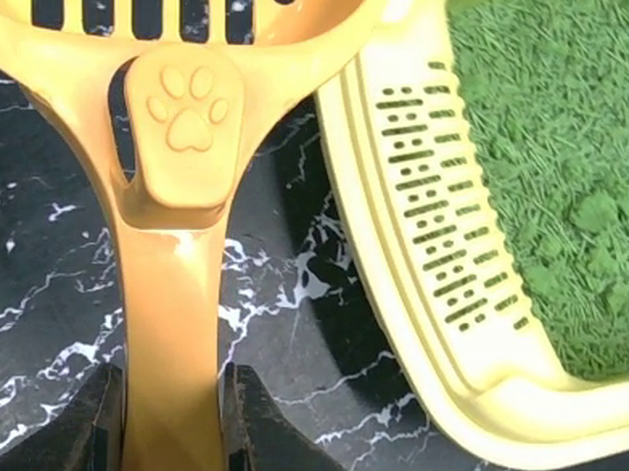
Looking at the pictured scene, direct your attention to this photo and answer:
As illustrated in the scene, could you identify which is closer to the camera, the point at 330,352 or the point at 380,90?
the point at 380,90

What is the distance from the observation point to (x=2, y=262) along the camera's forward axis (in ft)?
1.230

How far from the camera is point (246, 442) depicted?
3.75 inches

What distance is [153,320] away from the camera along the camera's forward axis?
125 mm

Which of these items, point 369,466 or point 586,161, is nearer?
point 369,466

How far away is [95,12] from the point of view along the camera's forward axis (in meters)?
0.410

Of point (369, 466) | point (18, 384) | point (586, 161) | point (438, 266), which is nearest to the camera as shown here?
point (438, 266)

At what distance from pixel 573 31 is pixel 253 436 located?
1.385 feet

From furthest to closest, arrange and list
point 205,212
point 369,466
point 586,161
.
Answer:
point 586,161, point 369,466, point 205,212

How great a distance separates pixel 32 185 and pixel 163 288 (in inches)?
11.64

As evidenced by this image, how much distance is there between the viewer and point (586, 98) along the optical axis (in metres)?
0.449

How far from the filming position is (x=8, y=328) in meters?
0.370

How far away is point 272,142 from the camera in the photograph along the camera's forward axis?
1.391 feet

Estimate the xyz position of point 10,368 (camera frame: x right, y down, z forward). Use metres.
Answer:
(-0.171, 0.074, 0.367)

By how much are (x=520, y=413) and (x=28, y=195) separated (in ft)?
0.928

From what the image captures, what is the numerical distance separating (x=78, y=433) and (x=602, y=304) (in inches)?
15.42

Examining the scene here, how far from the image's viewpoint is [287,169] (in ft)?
1.389

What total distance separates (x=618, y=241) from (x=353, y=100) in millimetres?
199

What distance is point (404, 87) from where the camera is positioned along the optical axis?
0.349 m

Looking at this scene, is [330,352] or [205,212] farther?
[330,352]

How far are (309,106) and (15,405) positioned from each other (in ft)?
0.807

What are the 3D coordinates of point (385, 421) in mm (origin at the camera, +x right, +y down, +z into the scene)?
(41, 111, 415)

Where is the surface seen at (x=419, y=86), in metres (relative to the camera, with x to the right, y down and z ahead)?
(0.048, -0.071, 0.352)
